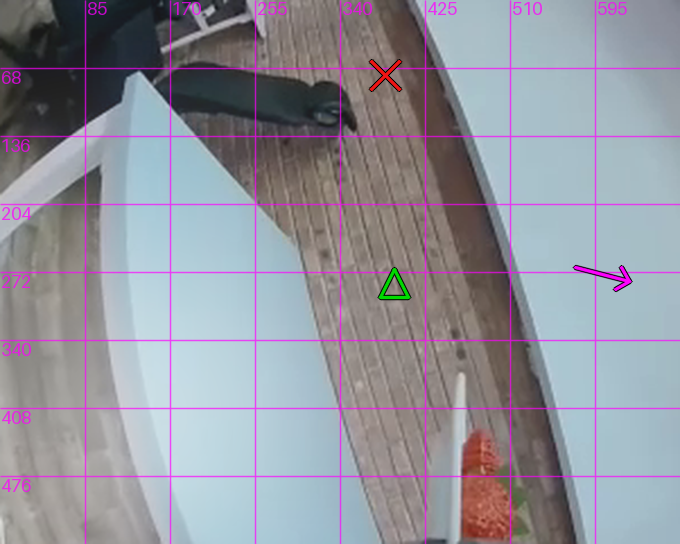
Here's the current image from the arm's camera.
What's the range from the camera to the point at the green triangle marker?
approx. 114.9 cm
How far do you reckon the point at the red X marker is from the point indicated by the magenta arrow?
approx. 124.6 cm
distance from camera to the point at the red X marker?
approx. 143.3 cm
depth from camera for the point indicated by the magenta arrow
approx. 86.0 cm
